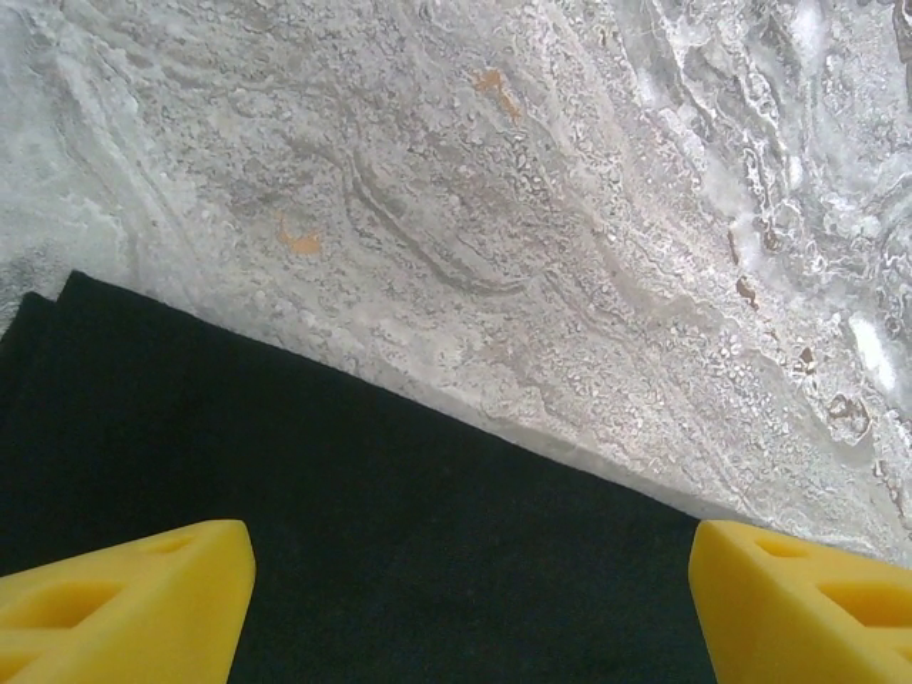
**Question:** distance from fingertips to the black cloth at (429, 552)? Tell me briefly.
**Answer:** About 4.2 centimetres straight-line.

